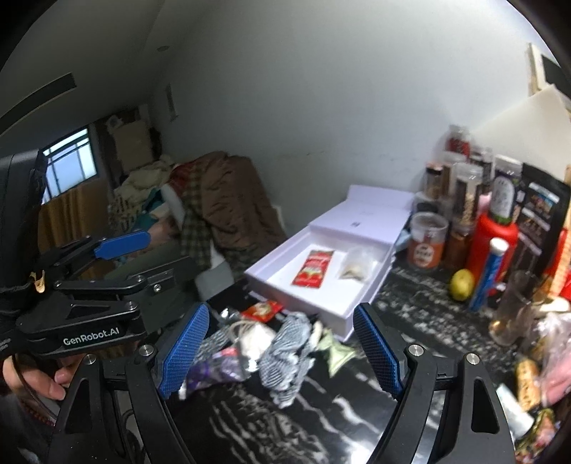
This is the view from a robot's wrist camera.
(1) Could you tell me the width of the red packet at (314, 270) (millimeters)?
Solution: About 53 mm.
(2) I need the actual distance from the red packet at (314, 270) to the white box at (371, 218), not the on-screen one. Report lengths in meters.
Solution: Estimated: 0.215 m.
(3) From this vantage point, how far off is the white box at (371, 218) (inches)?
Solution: 21.1 in.
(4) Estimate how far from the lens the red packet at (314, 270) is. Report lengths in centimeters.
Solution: Approximately 47.0 cm.
